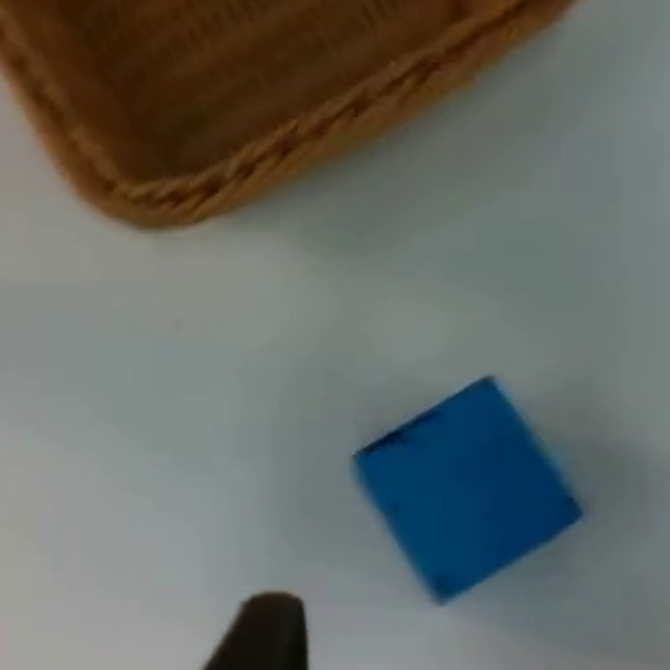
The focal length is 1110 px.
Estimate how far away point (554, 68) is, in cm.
41.1
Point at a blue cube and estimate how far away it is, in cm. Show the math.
Location: (466, 488)
Edge pixels: (420, 414), (512, 561)
Span in the image = √((512 - 420)² + (561 - 414)²) = 173 px
Actual span ≈ 5.0 cm
Distance from the camera = focal length · actual span / span in the image = 1110 · 5.0 / 173 = 32.1 cm
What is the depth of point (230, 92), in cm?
40.0
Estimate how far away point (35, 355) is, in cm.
38.9
